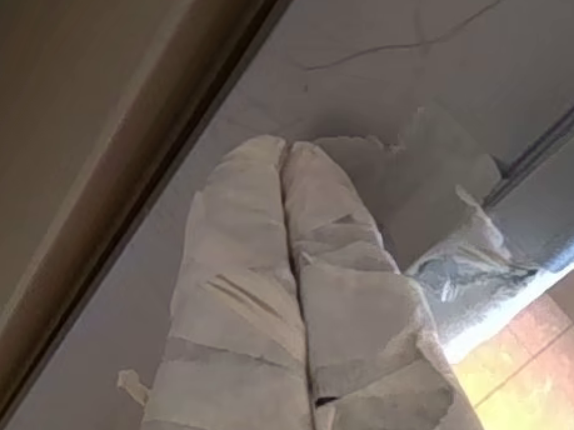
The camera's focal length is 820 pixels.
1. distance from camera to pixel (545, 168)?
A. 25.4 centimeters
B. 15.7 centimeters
B
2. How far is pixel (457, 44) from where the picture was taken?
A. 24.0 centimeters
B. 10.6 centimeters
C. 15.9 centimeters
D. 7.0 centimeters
C
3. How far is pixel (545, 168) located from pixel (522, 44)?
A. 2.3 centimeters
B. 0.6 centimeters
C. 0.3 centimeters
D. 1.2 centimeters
A
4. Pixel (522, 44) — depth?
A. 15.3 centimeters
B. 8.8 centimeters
A
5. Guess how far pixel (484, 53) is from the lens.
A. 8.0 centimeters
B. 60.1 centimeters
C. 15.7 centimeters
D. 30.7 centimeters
C
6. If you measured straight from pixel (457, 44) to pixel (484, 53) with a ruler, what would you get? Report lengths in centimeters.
0.6 centimeters.
